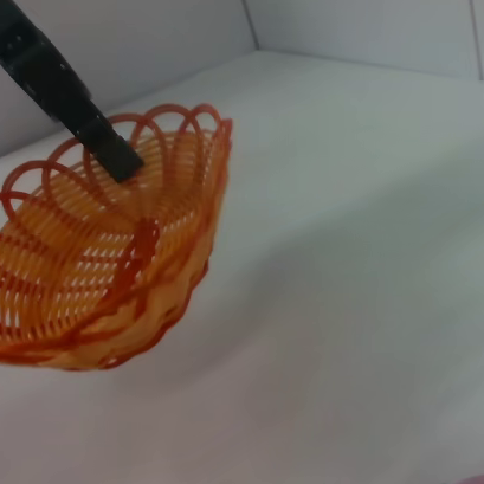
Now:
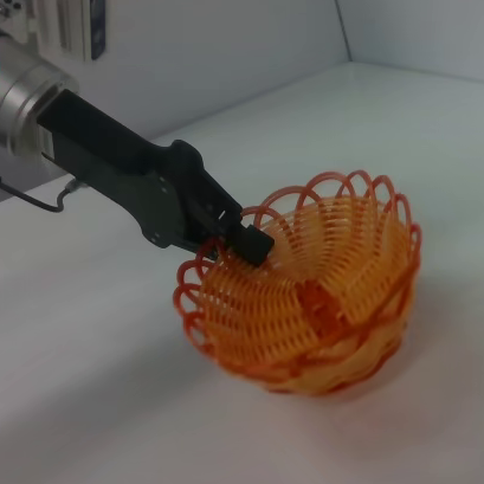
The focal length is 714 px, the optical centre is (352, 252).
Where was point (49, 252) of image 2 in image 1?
out of view
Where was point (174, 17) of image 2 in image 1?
[70, 7]
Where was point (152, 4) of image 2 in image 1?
out of view
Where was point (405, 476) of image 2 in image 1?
[302, 439]
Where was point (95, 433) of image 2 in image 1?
out of view
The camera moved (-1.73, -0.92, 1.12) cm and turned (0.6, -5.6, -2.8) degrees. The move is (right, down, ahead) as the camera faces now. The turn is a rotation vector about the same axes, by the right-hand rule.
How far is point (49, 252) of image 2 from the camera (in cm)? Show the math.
Same point in image 1: out of view, so can't triangulate
Depth ≈ 61.2 cm
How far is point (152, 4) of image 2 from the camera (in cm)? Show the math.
Same point in image 1: out of view, so can't triangulate
Depth ≈ 79.7 cm
